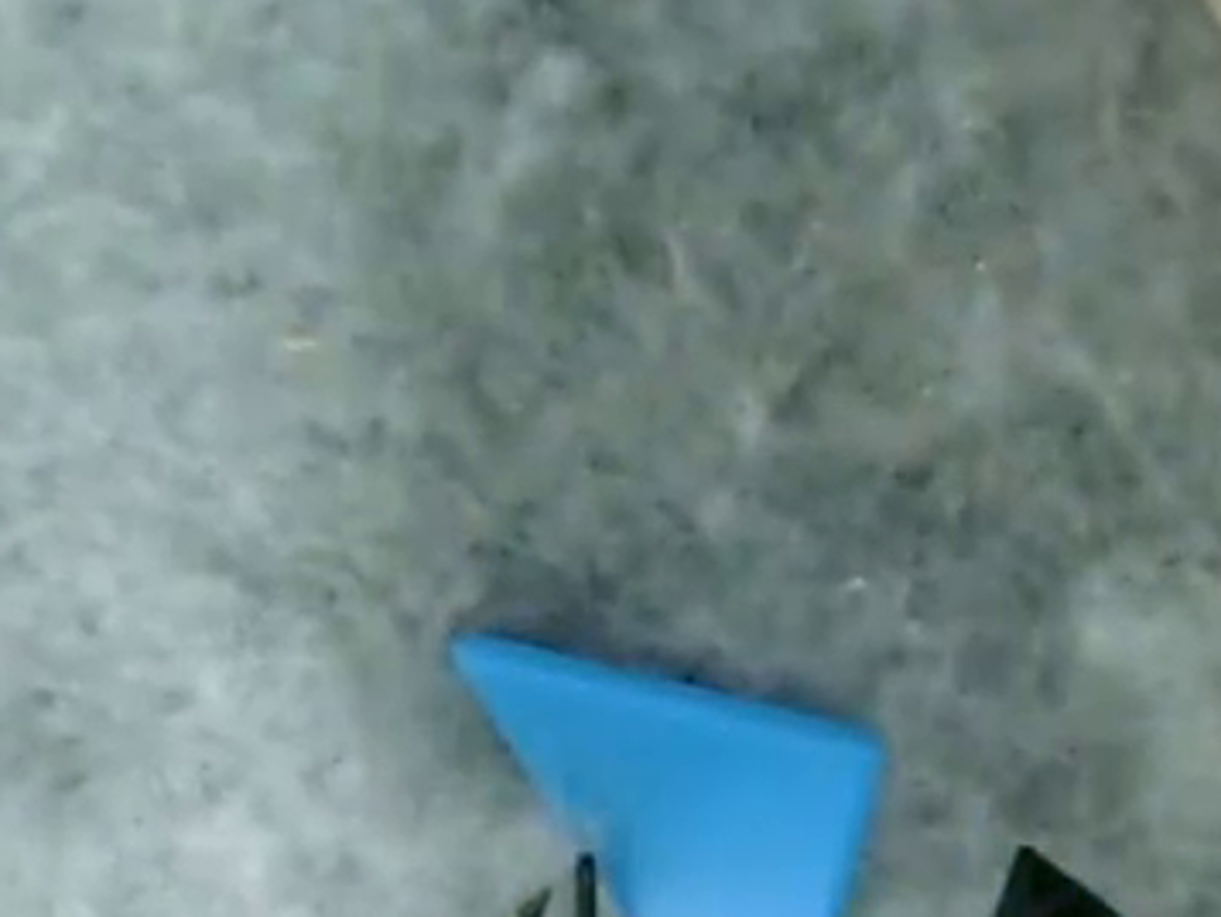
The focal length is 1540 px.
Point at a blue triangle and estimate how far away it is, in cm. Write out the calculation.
Pixel: (702, 840)
Endpoints: (614, 886), (855, 724)
Span in pixels = √((855 - 614)² + (886 - 724)²) = 290 px
Actual span ≈ 2.3 cm
Distance = focal length · actual span / span in pixels = 1540 · 2.3 / 290 = 12.2 cm
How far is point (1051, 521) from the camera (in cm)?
12.0
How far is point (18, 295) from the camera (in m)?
0.117
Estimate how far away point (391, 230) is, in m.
0.115
